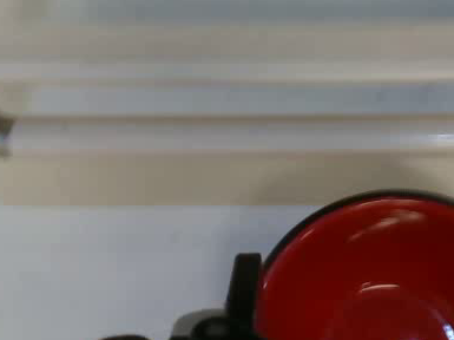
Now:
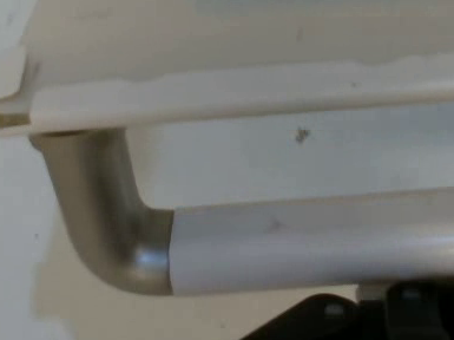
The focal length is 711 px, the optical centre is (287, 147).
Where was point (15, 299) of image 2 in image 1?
out of view
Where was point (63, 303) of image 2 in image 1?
out of view
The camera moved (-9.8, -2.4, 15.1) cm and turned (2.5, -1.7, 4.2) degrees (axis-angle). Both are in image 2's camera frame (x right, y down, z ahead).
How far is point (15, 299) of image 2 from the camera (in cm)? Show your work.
Same point in image 1: out of view, so can't triangulate
Depth by eye ≈ 28.2 cm
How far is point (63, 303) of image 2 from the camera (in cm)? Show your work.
Same point in image 1: out of view, so can't triangulate
Depth by eye ≈ 28.0 cm
